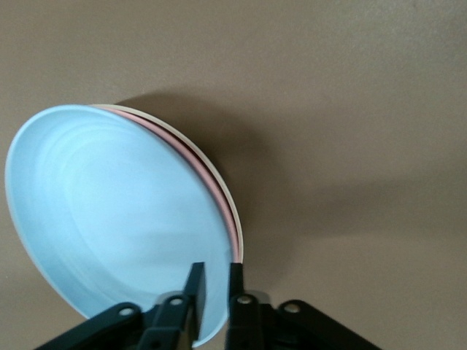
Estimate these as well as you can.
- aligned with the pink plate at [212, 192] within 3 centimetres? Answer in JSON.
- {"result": false}
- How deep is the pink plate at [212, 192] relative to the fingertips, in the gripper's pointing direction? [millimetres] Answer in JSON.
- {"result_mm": 8}
